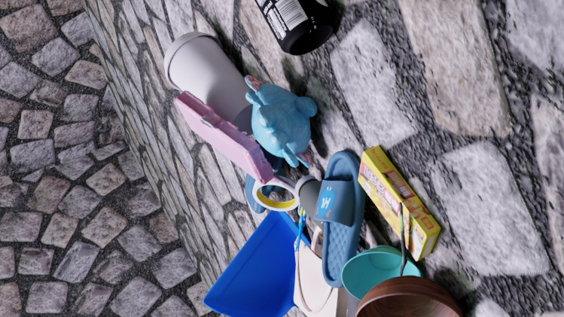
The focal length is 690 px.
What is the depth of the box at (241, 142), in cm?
126.0
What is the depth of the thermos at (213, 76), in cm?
134.8
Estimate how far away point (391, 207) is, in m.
0.93
